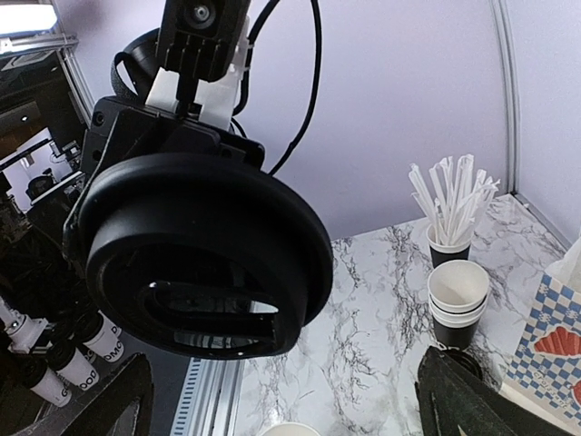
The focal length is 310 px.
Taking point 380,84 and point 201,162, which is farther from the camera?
point 380,84

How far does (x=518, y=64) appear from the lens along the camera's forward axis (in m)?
0.532

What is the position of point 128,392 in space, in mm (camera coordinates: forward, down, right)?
(75, 53, -46)

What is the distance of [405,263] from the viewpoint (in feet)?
2.083

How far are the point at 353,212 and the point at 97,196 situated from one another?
77.4 cm

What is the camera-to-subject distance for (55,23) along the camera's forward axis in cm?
46.1

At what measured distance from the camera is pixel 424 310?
0.517 meters

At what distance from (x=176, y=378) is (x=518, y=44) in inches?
41.07

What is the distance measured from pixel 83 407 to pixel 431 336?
1.744ft

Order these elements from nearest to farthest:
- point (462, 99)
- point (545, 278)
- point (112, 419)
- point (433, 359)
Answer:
point (112, 419), point (433, 359), point (545, 278), point (462, 99)

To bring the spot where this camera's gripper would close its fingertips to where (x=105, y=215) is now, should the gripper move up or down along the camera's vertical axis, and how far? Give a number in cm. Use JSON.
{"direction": "up", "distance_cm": 5.2}

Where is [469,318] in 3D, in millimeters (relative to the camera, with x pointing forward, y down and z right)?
(354, 137, 250)

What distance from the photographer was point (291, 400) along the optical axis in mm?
452

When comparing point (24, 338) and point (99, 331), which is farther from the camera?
point (24, 338)

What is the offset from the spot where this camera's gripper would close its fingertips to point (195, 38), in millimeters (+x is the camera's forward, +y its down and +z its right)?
(26, -130, -40)

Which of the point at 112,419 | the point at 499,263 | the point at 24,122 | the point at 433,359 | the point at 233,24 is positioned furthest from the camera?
the point at 24,122

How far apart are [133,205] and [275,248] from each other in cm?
3.9

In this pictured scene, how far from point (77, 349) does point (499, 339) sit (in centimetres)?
84.8

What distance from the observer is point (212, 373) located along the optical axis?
1.787 feet

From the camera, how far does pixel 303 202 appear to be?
9.1cm

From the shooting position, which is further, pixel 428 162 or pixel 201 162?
pixel 428 162

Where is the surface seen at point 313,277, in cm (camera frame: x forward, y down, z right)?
(9.6, 1.9, 0.9)

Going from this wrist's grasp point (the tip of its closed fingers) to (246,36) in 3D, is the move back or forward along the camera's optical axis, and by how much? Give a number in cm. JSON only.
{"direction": "forward", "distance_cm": 4.6}

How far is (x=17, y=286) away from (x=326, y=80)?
117.38 inches

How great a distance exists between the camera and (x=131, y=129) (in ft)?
0.410

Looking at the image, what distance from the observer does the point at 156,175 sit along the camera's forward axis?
0.074 m

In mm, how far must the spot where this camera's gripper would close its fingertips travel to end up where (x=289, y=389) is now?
448
